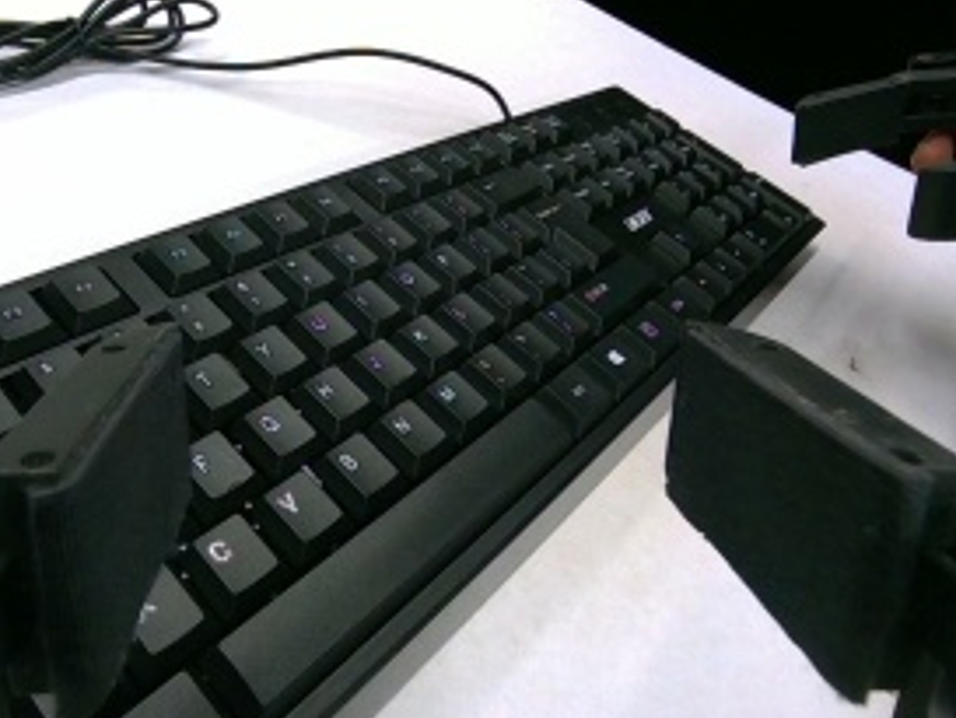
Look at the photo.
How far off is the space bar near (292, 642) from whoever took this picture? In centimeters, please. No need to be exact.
The depth is 15 cm.

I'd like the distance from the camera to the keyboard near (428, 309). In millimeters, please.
233 mm.

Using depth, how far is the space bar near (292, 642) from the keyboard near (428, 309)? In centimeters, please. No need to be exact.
roughly 11 cm

